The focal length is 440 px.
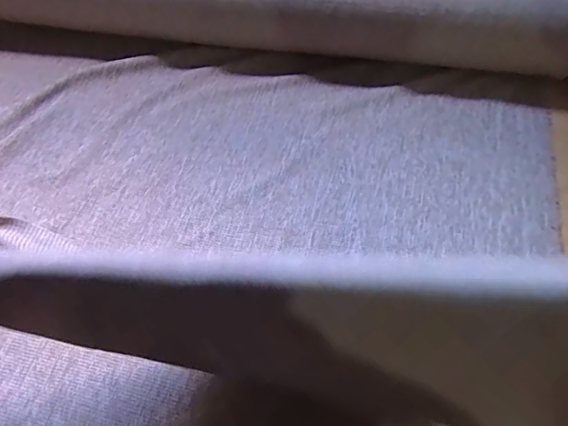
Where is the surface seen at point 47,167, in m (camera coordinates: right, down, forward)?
(-0.492, -0.094, 0.852)

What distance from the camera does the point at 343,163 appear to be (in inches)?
34.73

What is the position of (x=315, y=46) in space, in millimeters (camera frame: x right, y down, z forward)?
(64, -370, 997)

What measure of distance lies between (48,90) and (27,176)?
0.246 metres

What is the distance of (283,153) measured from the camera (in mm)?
897

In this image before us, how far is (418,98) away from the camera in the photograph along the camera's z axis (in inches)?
38.95

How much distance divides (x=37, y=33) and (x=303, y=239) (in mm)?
853

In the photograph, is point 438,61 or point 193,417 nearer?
point 193,417

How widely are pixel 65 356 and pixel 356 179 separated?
0.597 meters

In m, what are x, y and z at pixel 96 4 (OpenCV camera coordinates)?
(-0.451, -0.501, 1.007)

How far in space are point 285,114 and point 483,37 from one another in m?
0.403

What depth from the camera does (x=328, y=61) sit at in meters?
1.015

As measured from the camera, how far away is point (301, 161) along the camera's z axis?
0.881 meters

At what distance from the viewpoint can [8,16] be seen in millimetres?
1074

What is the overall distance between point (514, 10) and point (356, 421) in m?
0.787

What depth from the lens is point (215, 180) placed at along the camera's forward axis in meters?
0.851

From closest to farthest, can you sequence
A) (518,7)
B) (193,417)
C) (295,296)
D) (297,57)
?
1. (295,296)
2. (193,417)
3. (518,7)
4. (297,57)

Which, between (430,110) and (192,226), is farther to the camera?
(430,110)

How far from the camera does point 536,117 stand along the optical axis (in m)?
0.973

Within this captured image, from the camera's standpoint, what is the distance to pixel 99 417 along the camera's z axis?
1.937 feet

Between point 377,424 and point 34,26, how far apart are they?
114.4 centimetres

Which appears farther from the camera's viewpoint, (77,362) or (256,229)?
(256,229)

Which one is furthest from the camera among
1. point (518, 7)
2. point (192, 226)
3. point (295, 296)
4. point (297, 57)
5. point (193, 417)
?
point (297, 57)
